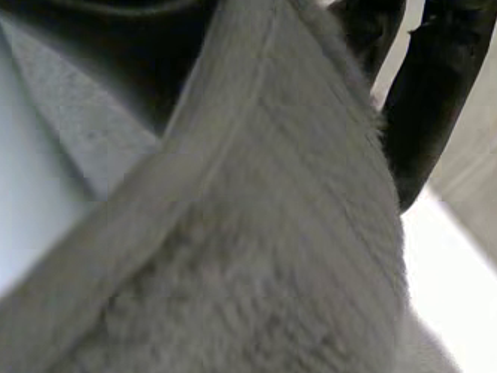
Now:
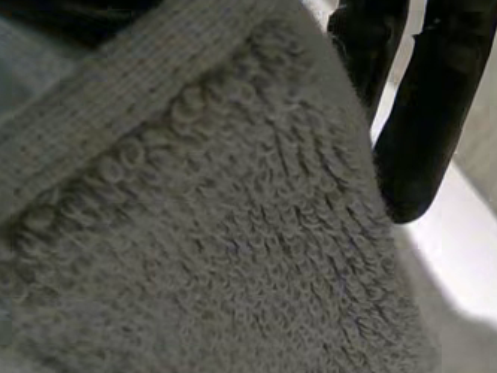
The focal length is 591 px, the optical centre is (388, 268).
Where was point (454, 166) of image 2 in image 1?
[431, 192]
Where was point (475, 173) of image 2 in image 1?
[455, 201]
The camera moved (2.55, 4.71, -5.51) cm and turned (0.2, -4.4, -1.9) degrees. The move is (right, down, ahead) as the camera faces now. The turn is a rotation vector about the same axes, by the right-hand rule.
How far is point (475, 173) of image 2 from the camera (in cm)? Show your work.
Match in image 1: (455, 201)
Lens distortion: small
With the camera's turn undone = (455, 201) rotated by (-0.2, 4.4, 1.9) degrees = (504, 205)
Shift in y = 205 - 173 = 32 px
Pixels from centre = 205 - 268 = -63 px
Depth = (focal length * move down - pixels from centre * move ahead) / shift = (591 * 4.71 - (-63) * (-5.51)) / 32 = (2783.61 - 347.13) / 32 = 2436.48 / 32 = 76.1 cm
